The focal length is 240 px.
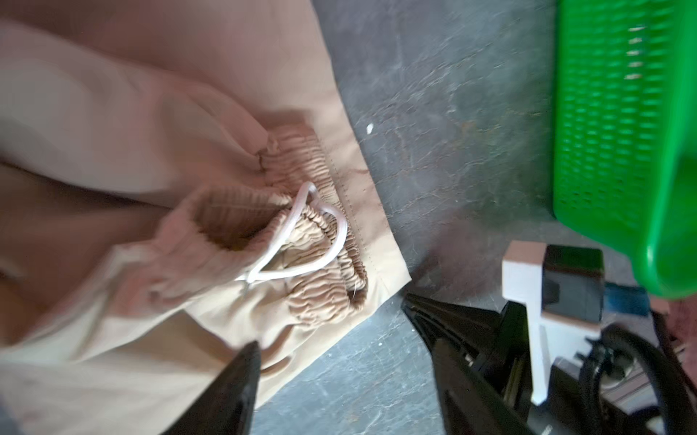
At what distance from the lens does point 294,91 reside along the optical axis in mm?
185

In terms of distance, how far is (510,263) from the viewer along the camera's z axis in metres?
0.148

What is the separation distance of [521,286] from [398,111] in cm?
15.1

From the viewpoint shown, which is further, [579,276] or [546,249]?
[546,249]

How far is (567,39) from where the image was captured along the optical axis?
21.8cm

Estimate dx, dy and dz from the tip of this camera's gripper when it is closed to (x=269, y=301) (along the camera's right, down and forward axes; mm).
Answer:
(-51, 3, 70)

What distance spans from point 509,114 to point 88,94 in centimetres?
30.3

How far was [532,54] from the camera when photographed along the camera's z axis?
230 mm

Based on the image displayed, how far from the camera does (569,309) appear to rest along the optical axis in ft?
0.442

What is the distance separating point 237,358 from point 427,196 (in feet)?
0.657

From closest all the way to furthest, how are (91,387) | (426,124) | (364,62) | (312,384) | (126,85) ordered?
(126,85)
(91,387)
(364,62)
(426,124)
(312,384)

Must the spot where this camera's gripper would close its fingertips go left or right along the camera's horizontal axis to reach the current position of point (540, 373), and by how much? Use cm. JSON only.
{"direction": "right", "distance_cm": 12.6}

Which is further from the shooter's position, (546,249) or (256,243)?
(546,249)

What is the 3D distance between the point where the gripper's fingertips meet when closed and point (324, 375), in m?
0.184

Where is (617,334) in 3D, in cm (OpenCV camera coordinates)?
(15.1, 6.1, 13.5)

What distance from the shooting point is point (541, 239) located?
0.935 ft

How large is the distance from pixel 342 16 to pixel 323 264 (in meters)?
0.171

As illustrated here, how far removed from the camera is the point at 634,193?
0.612 feet

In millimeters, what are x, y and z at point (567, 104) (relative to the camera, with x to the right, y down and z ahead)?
(208, -97, 229)

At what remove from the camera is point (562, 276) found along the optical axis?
0.430 ft

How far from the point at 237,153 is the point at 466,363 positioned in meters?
0.143

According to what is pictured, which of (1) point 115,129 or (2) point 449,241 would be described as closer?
(1) point 115,129

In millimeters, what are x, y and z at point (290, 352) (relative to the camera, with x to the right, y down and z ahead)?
(-40, 91, 174)

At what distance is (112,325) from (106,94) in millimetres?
94

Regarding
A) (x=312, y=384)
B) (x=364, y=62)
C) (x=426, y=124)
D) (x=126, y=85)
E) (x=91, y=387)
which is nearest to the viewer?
(x=126, y=85)

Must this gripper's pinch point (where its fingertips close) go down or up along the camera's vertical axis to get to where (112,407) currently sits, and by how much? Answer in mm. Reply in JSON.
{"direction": "down", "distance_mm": 58}

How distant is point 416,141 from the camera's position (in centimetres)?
21.9
